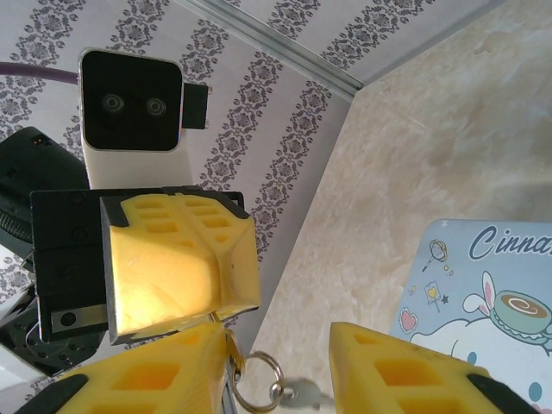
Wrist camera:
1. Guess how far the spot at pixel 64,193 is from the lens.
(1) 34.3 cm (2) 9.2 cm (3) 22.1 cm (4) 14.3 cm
(4)
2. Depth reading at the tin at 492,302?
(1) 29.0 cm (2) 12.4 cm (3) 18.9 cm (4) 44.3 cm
(3)
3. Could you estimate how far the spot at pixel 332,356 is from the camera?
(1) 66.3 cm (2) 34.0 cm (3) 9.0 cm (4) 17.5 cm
(3)
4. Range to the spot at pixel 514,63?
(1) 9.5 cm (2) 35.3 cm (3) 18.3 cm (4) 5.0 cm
(2)
